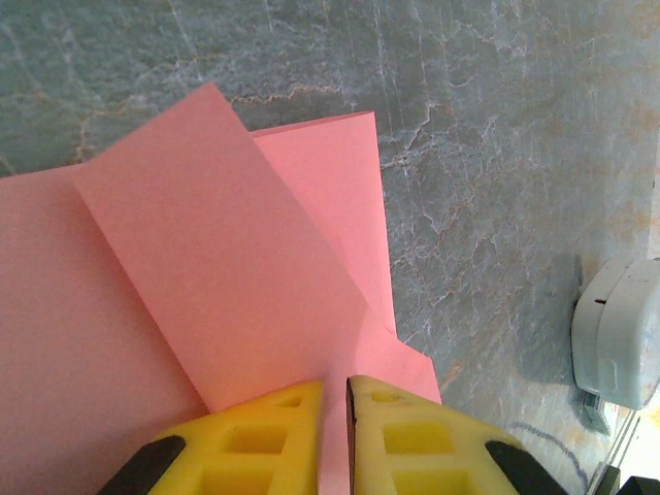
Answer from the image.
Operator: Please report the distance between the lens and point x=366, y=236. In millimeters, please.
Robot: 107
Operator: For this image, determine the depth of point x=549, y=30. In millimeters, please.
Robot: 201
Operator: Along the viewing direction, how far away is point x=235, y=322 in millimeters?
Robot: 75
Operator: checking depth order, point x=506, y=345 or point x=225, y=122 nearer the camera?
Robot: point x=225, y=122
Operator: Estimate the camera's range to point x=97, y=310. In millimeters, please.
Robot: 64
